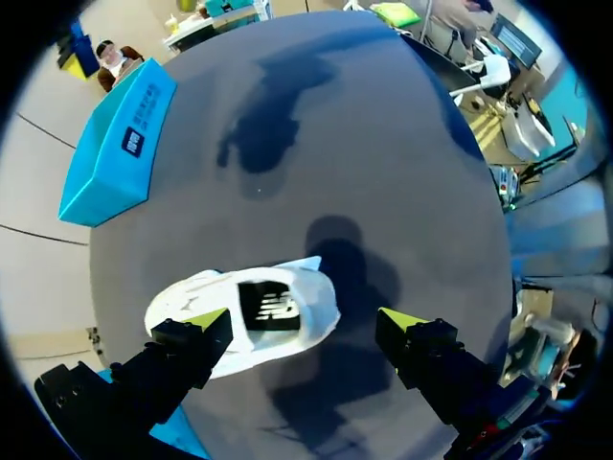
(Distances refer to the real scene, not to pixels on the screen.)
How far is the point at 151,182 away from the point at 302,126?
12.30 inches

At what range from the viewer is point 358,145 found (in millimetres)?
270

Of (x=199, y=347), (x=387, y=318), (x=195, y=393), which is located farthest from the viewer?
(x=195, y=393)

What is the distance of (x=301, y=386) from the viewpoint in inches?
8.92

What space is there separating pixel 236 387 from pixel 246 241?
0.233 meters

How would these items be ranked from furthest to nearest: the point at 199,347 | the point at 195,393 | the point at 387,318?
1. the point at 195,393
2. the point at 387,318
3. the point at 199,347

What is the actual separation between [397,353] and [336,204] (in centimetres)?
20.8

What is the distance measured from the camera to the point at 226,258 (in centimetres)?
26.8

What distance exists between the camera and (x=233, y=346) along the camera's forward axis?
0.165 meters

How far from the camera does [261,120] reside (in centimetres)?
29.8

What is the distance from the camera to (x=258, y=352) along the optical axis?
161 mm

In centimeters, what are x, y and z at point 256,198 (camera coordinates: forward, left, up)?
(27.5, 6.8, 5.0)

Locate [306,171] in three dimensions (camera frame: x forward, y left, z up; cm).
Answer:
(27.3, -0.2, 8.9)

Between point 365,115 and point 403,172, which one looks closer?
point 403,172

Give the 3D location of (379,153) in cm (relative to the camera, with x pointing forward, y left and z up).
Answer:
(26.4, -10.9, 11.8)

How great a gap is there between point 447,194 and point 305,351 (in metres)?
0.300

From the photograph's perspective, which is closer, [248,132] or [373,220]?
[373,220]

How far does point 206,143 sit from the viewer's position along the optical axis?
306mm

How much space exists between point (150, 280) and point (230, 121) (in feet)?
1.054

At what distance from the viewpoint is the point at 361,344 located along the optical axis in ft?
0.748

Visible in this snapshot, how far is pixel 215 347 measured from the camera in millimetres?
78

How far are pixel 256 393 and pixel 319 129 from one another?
16.33 inches

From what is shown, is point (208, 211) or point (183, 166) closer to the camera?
point (208, 211)
